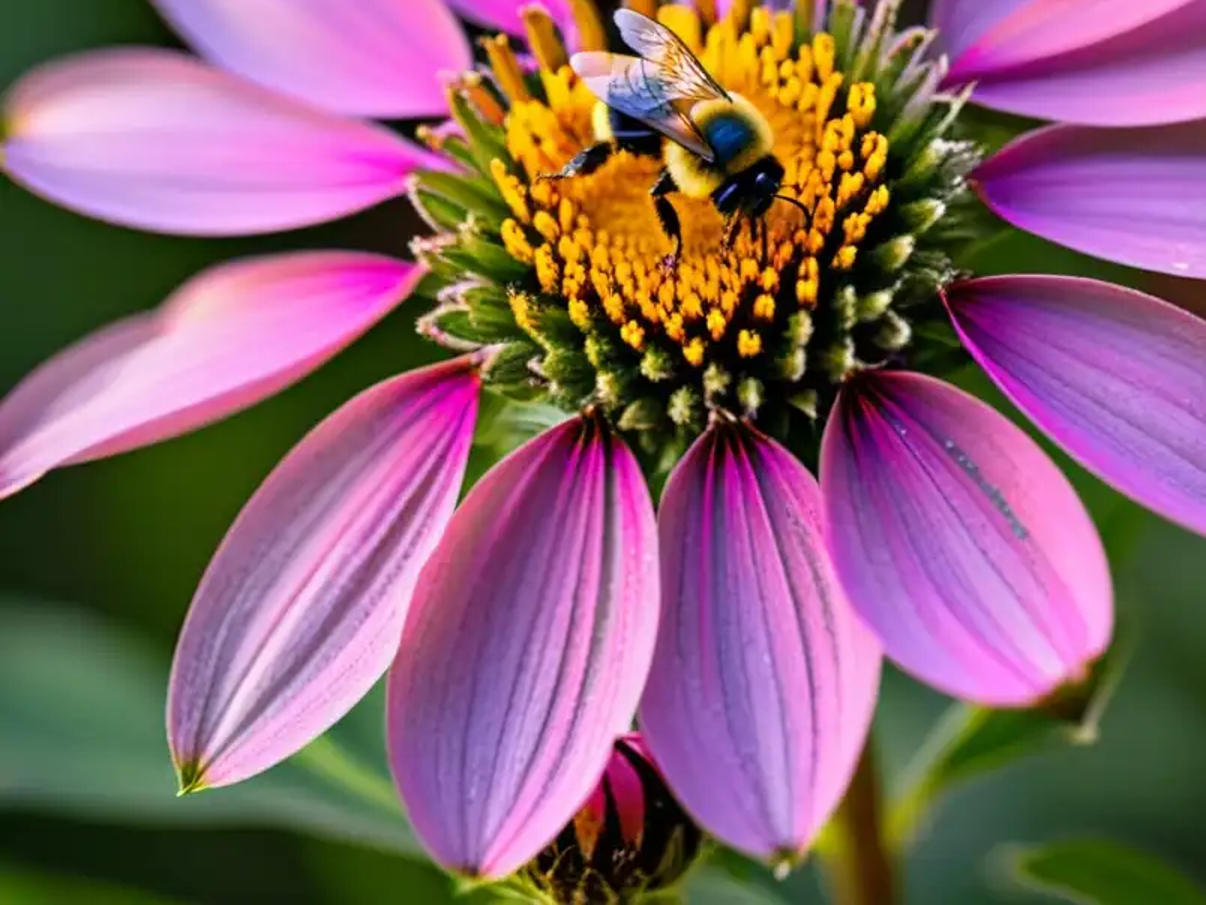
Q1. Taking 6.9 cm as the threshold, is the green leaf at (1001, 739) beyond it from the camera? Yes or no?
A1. yes

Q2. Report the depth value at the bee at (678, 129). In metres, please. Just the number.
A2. 0.160

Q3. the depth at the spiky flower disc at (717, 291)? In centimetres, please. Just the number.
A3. 16.1

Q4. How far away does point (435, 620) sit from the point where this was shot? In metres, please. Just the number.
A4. 0.148

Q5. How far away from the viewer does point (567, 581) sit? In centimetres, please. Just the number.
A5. 15.1

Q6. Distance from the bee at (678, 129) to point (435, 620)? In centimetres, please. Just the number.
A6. 3.2

